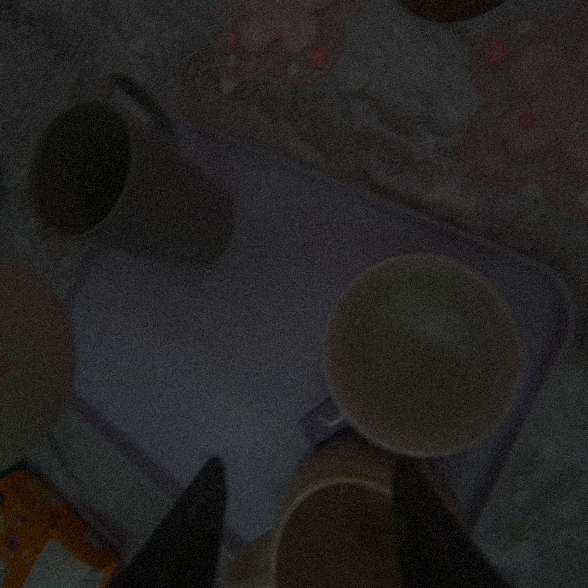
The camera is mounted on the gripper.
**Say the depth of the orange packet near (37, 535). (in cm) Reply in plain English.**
Estimated at 28 centimeters.

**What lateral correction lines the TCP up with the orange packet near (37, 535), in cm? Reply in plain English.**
Just about 23 centimeters to the left.

